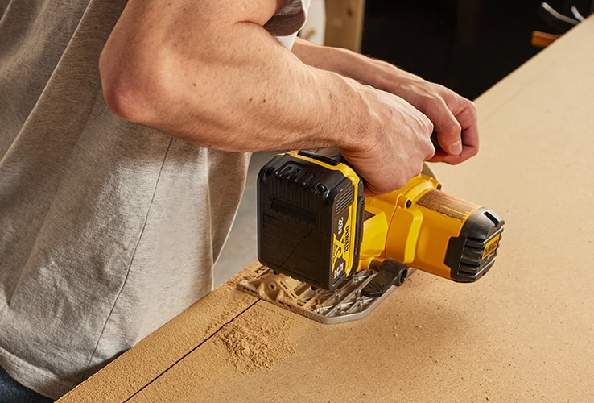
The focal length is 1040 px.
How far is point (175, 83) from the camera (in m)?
0.745
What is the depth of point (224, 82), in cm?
77.0
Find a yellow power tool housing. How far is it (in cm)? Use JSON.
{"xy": [366, 228], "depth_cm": 96.2}
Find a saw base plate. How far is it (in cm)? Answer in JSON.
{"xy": [313, 297], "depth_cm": 96.2}
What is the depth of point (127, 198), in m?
0.886
